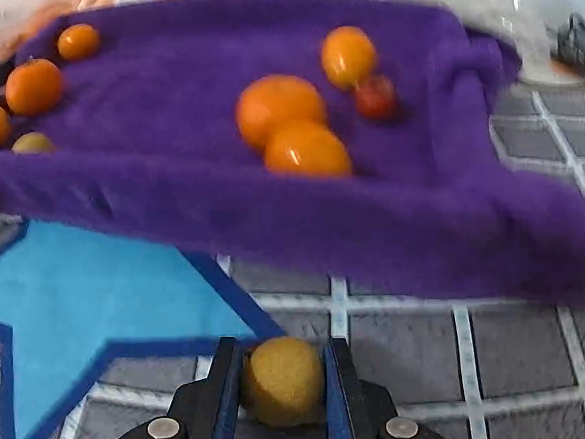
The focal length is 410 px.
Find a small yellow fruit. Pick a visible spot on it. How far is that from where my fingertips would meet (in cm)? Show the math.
Where the fingertips would meet: at (284, 361), depth ≈ 12.9 cm
Small yellow fruit: at (282, 383), depth ≈ 10.6 cm
Ahead = object depth - fingertip depth = 10.6 - 12.9 = -2.3 cm
Right of the fingertips ≈ -0.1 cm
Down from the fingertips ≈ 0.0 cm
Straight-line distance = √(ahead² + right² + down²) = √((-2.3)² + (-0.1)² + 0.0²) = 2.3 cm
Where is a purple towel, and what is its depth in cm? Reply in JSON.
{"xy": [208, 193], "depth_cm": 13.3}
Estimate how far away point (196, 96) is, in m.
0.223
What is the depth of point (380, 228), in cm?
12.4
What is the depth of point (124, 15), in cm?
28.5
